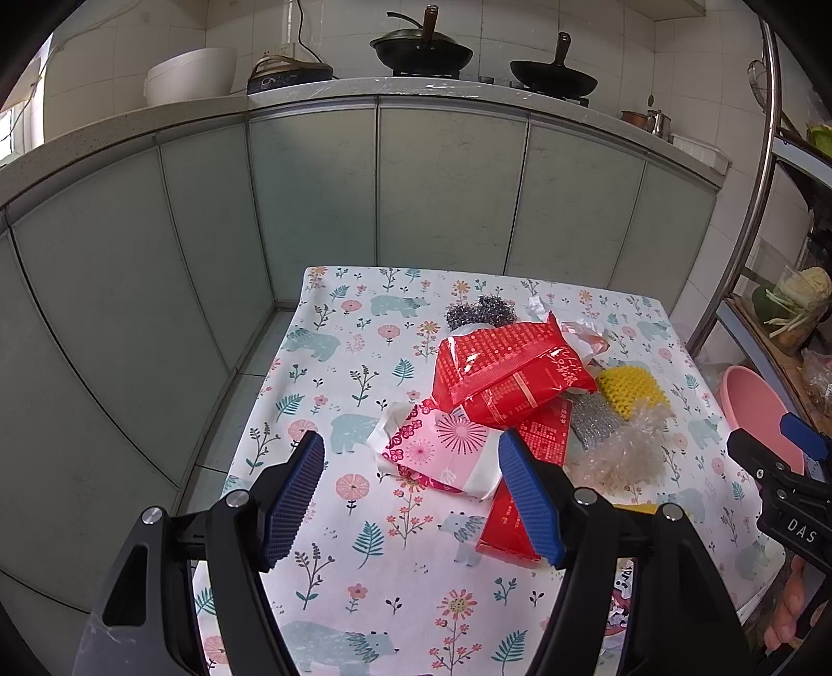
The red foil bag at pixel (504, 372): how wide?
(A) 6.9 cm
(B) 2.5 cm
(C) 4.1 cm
A
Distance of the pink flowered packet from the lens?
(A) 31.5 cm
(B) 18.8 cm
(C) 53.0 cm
B
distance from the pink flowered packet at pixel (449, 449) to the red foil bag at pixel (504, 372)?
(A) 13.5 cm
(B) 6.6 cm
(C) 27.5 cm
B
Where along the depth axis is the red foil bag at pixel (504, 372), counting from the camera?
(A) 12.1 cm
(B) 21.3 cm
B
